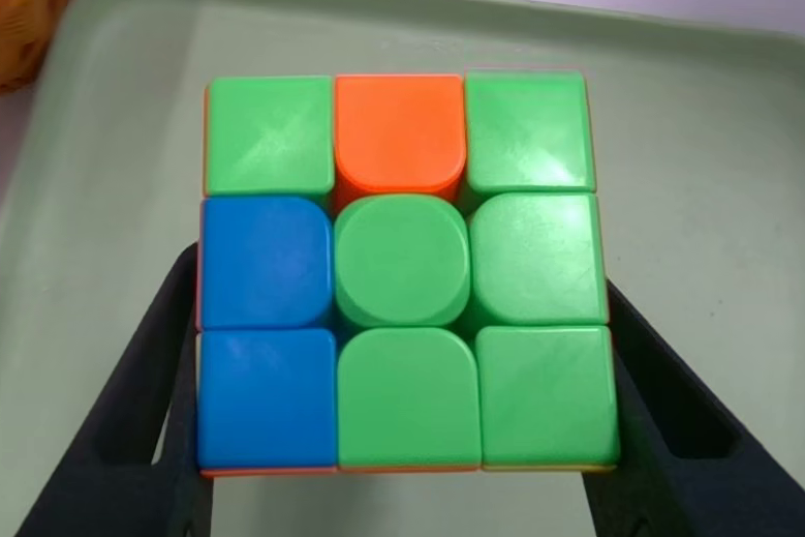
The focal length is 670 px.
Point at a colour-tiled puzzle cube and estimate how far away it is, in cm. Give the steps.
Position in the image: (402, 269)
Edges: (200, 276), (602, 269)
Size in the image = √((602 − 200)² + (276 − 269)²) = 402 px
Actual size ≈ 6.1 cm
Depth = focal length × actual size / size in the image = 670 × 6.1 / 402 = 10.2 cm
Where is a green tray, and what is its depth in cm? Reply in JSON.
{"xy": [754, 216], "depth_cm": 21.3}
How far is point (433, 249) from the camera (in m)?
0.10
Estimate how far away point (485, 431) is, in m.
0.10
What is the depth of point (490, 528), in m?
0.19
